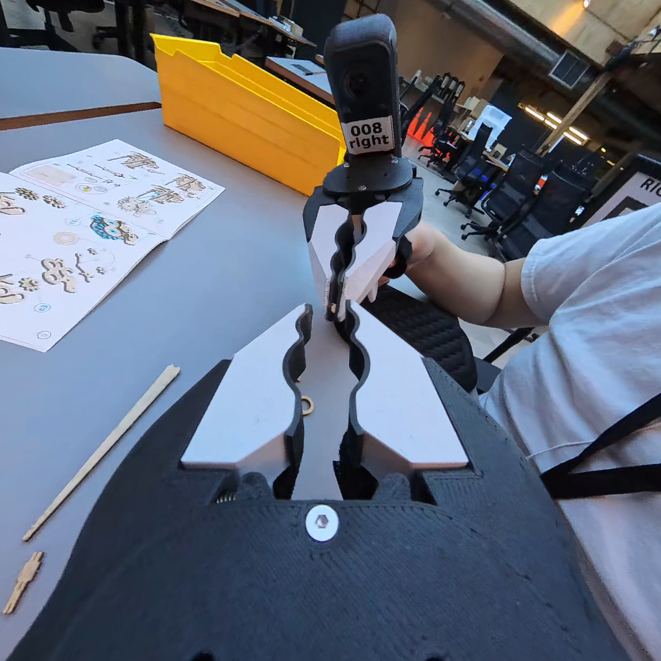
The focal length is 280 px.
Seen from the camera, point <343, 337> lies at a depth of 29cm.
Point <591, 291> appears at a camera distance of 28cm.
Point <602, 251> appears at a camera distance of 29cm.
